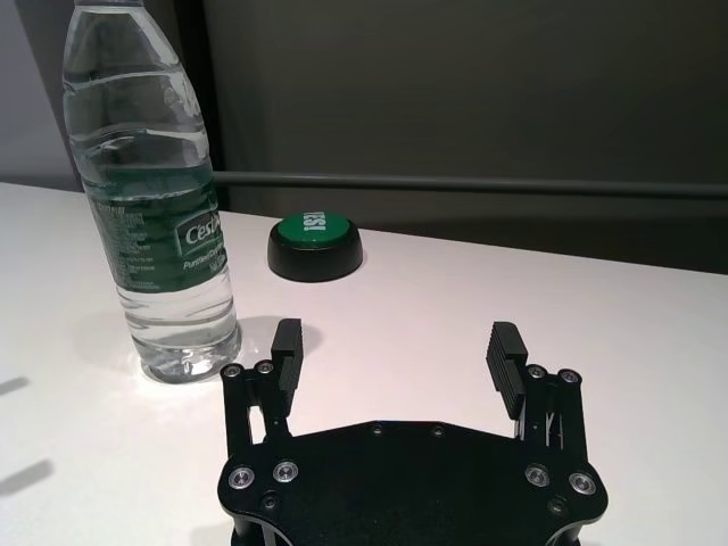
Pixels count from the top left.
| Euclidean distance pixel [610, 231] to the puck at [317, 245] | 78.3 centimetres. |
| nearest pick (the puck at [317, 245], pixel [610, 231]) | The puck at [317, 245]. |
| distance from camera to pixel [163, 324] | 25.0 centimetres. |
